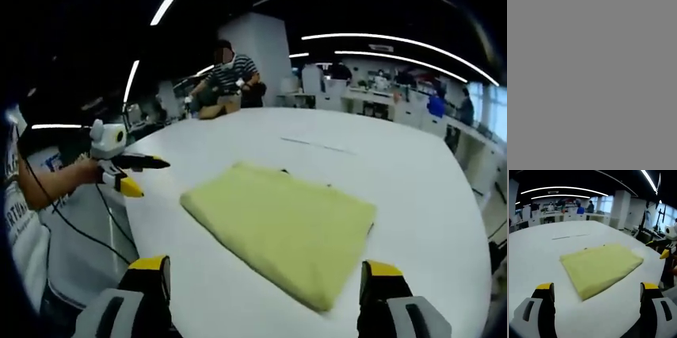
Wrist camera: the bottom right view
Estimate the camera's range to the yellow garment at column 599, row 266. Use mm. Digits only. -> 285
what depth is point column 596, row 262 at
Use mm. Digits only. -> 299
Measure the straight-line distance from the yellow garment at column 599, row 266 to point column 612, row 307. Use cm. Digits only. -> 16.4
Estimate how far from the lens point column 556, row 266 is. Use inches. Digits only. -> 10.1
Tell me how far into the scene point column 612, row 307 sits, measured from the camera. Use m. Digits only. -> 0.154
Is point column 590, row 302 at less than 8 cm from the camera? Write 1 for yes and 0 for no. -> 0
